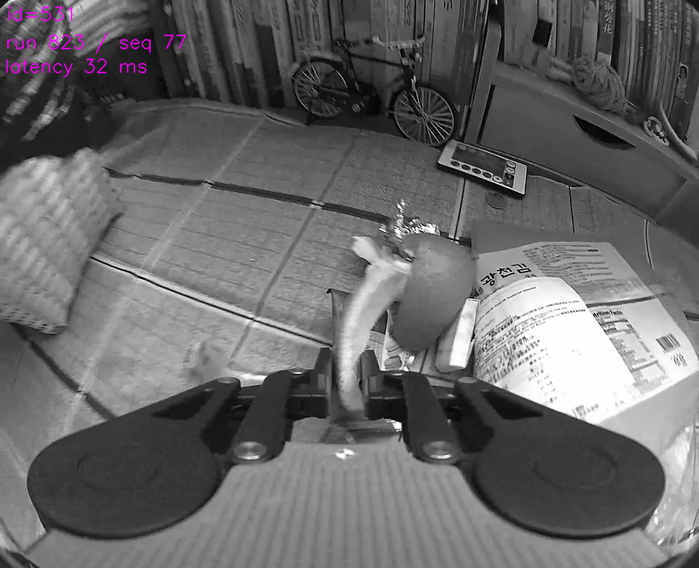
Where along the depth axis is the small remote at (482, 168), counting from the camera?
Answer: 10.4 in
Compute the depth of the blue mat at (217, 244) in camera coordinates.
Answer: 9.3 in
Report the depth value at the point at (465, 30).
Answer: 7.9 in
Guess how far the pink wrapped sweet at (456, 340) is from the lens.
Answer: 6.7 in
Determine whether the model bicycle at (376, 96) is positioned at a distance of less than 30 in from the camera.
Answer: yes
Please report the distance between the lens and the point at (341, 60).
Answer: 10.5 in
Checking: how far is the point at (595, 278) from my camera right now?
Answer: 6.5 in
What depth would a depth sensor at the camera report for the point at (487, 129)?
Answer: 10.4 in
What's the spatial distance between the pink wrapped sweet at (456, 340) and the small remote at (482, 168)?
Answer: 6.9 in
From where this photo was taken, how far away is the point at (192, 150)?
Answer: 11.8 in
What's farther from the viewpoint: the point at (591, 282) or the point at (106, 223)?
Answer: the point at (106, 223)
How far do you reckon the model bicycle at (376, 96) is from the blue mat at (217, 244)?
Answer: 8.1 in
